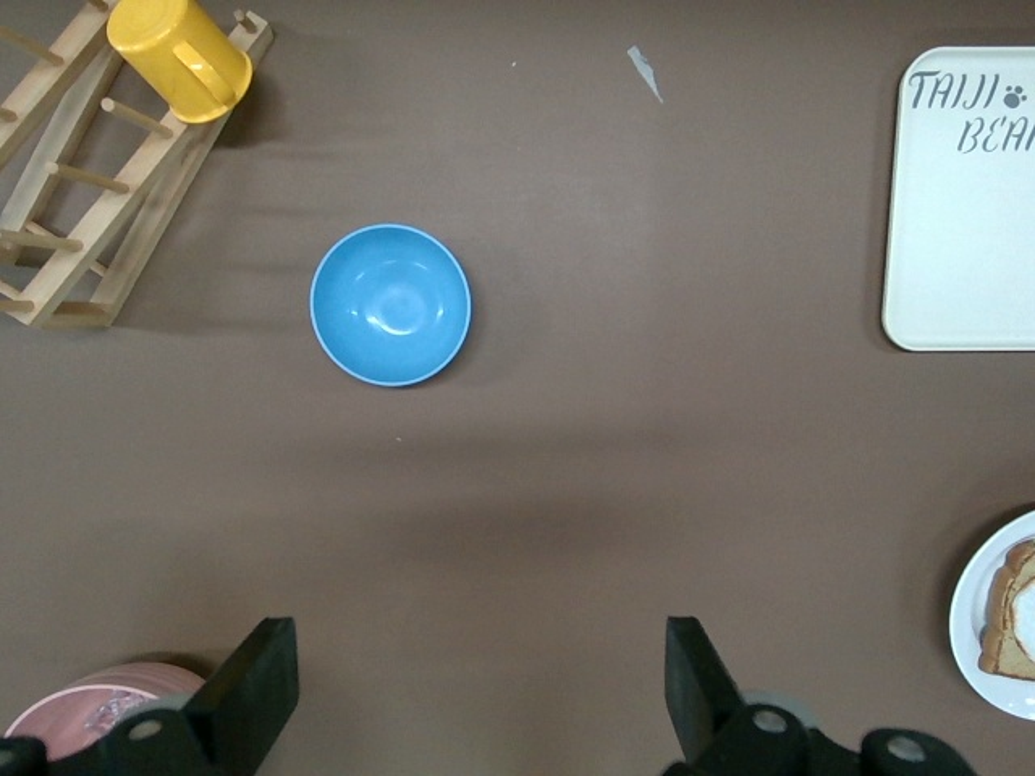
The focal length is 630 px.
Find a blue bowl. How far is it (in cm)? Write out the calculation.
Location: (390, 298)
Edges: (390, 225), (390, 385)
Size in the image = 385 - 225 = 160 px
Physical size ≈ 13.5 cm
Distance from the camera = focal length · physical size / size in the image = 630 · 13.5 / 160 = 53.2 cm
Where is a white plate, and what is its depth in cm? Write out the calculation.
Location: (961, 230)
Edges: (958, 47), (958, 350)
Size in the image = 350 - 47 = 303 px
Physical size ≈ 26.6 cm
Distance from the camera = focal length · physical size / size in the image = 630 · 26.6 / 303 = 55.3 cm
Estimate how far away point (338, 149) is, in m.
0.553
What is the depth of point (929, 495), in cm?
60.4
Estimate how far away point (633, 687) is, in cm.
62.6
